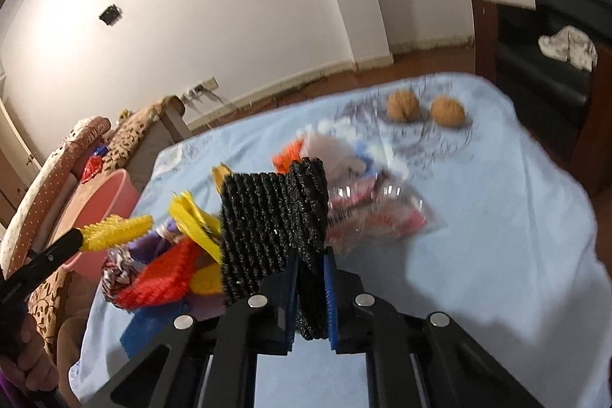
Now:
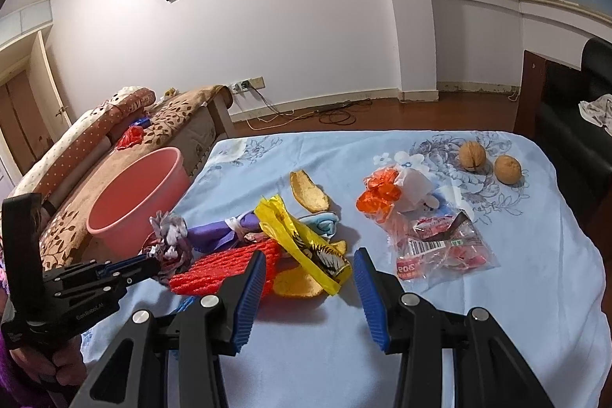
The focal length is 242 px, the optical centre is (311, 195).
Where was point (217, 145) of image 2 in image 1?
[159, 157]
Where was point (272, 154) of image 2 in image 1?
[203, 153]
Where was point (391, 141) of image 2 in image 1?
[313, 111]
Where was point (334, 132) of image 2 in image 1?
[258, 117]
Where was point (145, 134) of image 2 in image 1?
[104, 162]
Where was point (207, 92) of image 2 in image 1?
[157, 106]
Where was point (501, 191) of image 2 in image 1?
[443, 138]
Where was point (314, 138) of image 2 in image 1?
[240, 127]
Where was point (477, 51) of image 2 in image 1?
[426, 8]
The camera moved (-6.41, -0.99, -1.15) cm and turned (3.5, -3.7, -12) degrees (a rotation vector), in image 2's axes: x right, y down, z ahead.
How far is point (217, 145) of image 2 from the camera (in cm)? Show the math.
Match in image 1: (159, 157)
Lens distortion: too large to triangulate
Estimated depth ≈ 40.7 cm
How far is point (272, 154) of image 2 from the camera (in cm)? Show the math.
Match in image 1: (203, 153)
Lens distortion: too large to triangulate
Estimated depth ≈ 35.3 cm
